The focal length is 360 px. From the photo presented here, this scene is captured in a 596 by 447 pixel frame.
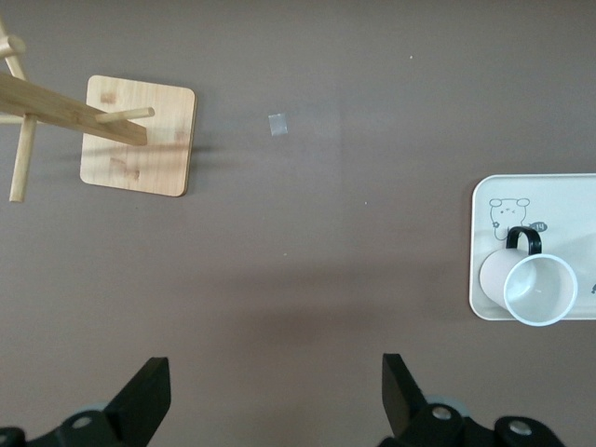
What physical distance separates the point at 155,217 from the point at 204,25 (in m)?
0.29

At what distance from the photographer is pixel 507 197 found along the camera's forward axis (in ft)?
1.76

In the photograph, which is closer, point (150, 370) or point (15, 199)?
point (150, 370)

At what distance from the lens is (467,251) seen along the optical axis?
0.55 m

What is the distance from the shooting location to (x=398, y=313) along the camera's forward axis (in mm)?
557

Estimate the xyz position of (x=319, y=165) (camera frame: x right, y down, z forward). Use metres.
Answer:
(0.028, -0.093, 0.539)

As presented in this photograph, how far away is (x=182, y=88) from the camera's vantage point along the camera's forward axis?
0.52m

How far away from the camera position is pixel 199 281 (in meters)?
0.56

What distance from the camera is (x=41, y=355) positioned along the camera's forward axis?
22.79 inches

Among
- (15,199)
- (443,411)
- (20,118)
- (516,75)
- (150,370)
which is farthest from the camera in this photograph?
(516,75)

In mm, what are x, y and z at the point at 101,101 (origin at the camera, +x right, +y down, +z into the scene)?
(-293, -186, 527)

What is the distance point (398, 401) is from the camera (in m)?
0.12

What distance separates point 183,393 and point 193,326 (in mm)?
114

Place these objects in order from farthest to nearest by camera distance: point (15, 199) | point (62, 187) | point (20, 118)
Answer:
point (62, 187) > point (20, 118) > point (15, 199)

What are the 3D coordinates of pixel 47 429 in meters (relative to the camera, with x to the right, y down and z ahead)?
(-0.417, 0.333, 0.590)

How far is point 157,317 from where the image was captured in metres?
0.57

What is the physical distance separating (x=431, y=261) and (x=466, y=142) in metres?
0.18

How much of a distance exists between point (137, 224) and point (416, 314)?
17.84 inches

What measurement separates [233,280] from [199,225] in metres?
0.10

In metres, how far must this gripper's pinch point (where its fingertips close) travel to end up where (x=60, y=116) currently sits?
0.33

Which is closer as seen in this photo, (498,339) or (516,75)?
(516,75)

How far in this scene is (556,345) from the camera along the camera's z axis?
0.56 metres

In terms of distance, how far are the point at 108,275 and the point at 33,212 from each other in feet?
0.50

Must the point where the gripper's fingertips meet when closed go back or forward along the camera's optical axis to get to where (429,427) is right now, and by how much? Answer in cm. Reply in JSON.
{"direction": "back", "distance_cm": 6.6}

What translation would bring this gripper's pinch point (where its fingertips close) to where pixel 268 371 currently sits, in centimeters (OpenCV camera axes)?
(-4.1, 16.6, 40.7)

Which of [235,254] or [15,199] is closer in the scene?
[15,199]

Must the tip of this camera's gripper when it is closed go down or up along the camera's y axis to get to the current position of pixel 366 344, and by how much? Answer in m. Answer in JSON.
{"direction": "down", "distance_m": 0.120}
